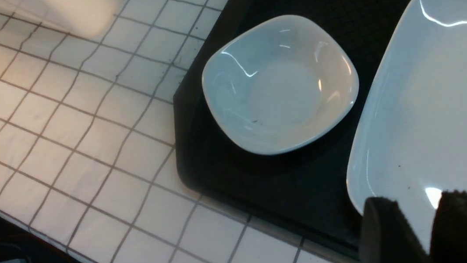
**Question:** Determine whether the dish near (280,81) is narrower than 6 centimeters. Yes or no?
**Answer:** No.

